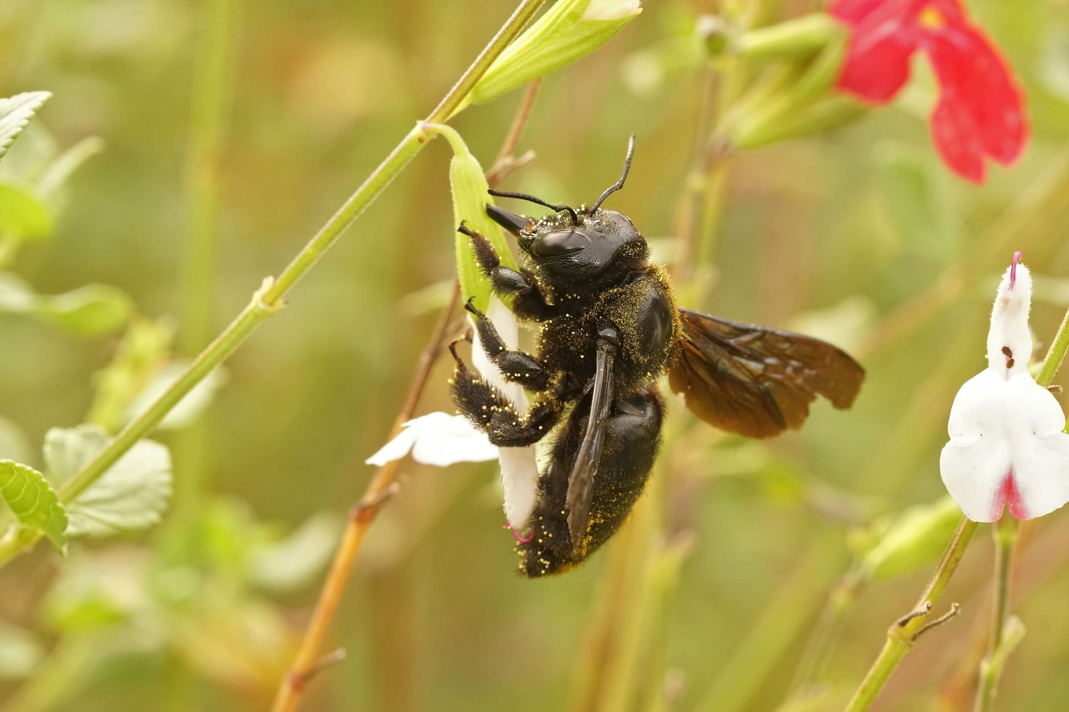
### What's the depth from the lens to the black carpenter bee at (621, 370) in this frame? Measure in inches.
4.3 in, roughly.

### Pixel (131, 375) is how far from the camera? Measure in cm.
Close to 14.1 cm.

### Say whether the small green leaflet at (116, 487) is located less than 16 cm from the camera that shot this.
yes

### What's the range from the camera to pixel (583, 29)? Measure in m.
Maybe 0.099 m.

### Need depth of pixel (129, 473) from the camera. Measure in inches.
Around 4.5 in.

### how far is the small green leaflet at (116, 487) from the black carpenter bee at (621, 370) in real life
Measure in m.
Approximately 0.034 m.

